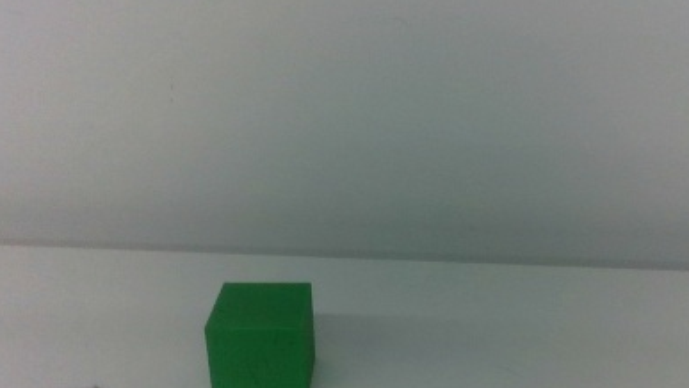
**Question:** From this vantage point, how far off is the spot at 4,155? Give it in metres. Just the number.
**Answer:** 0.682

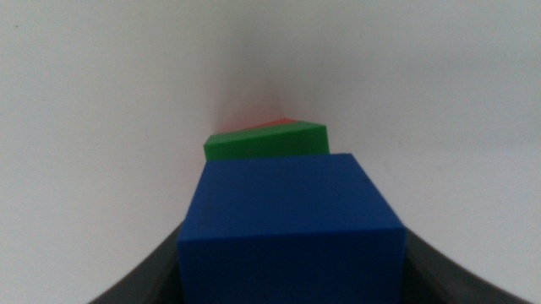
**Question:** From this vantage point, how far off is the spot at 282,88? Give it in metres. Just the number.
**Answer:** 0.254

